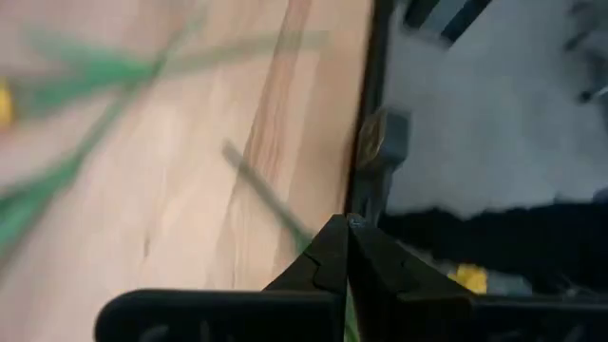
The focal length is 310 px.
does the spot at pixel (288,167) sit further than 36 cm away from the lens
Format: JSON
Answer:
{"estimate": false}
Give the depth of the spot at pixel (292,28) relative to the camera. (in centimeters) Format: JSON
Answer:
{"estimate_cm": 34.1}
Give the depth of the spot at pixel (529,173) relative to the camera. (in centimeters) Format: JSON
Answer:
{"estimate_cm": 147.3}
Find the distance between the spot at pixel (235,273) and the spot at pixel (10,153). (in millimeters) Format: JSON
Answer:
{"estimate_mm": 195}
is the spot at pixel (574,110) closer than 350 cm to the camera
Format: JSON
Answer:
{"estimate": true}
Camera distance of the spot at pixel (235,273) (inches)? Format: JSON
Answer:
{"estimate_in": 9.5}
